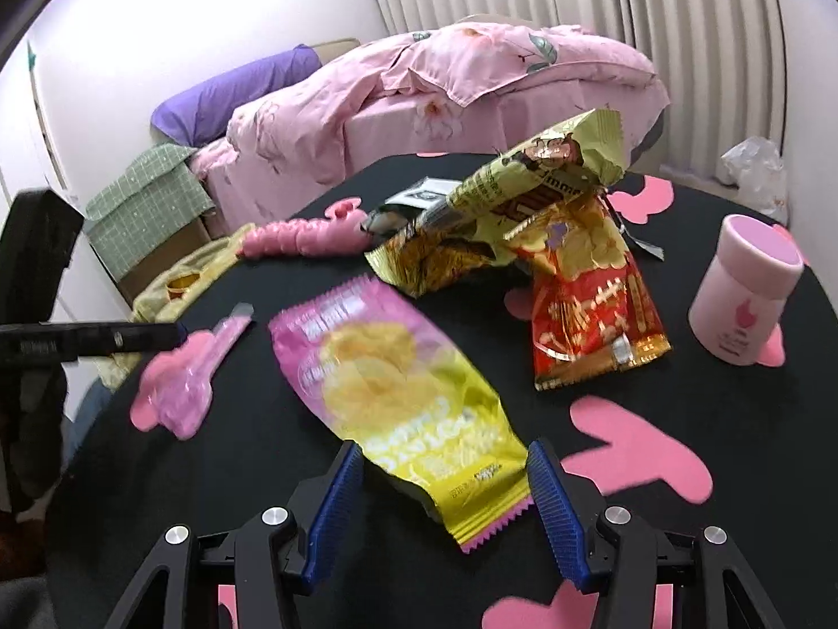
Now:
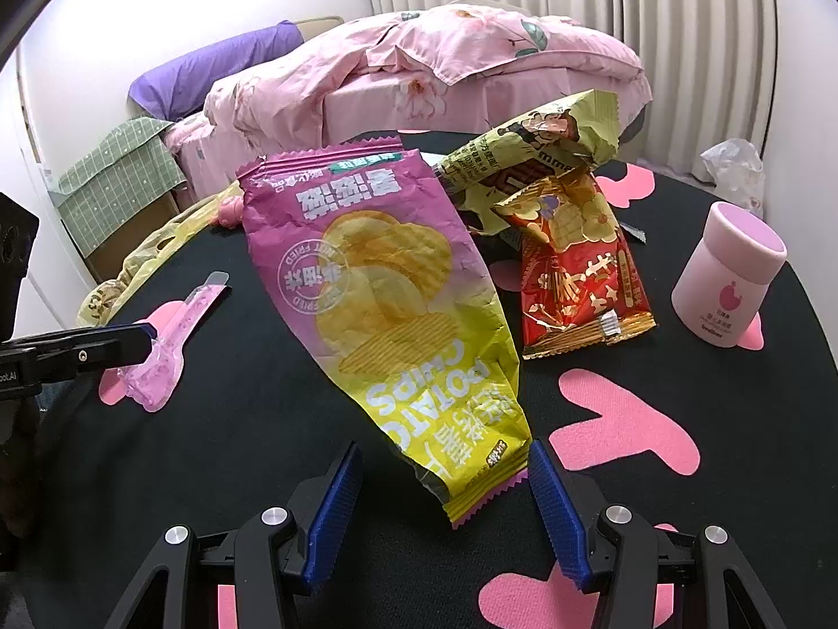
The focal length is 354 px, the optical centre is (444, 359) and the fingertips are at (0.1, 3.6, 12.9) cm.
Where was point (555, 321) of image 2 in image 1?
[565, 350]
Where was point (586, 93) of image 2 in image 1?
[589, 114]
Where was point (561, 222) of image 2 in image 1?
[570, 250]
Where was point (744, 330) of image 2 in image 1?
[762, 346]
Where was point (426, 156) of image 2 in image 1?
[441, 184]
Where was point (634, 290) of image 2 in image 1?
[646, 314]
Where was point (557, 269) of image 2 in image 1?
[566, 299]
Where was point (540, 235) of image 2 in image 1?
[547, 266]
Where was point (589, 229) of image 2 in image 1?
[599, 255]
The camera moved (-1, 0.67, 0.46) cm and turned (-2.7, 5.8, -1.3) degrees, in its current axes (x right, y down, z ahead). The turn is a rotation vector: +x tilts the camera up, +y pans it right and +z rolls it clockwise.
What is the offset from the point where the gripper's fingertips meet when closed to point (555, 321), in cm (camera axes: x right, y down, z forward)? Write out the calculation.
Same point in image 1: (565, 350)
Lens distortion: small
With the camera's turn undone = (565, 350) rotated by (2.7, -5.8, 1.3) degrees = (527, 336)
Parallax in x = 527 - 555 = -28 px
Pixels from centre = 527 - 444 = 83 px
Depth = (focal length * move right - pixels from centre * move ahead) / parallax = (354 * (-1) - 83 * 0.46) / (-28) = (-354 - 38.18) / (-28) = -392.18 / (-28) = 14.0 cm
Right of the camera ~ 4.6 cm
Down from the camera ~ -1.6 cm
From the fingertips = (right, down, depth) - fingertips = (4.6, -1.6, 14.0) - (0.1, 3.6, 12.9) = (4.5, -5.2, 1.1) cm
Would closing now pinch that exact spot? no
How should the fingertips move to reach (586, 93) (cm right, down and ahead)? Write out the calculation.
Same point in image 1: (589, 114)
Lens distortion: too large to triangulate
Depth ~ 12.0 cm
Right of the camera ~ 6.6 cm
Down from the camera ~ -12.4 cm
From the fingertips = (right, down, depth) - fingertips = (6.6, -12.4, 12.0) - (0.1, 3.6, 12.9) = (6.5, -16.0, -0.9) cm
Would closing now pinch that exact spot? no
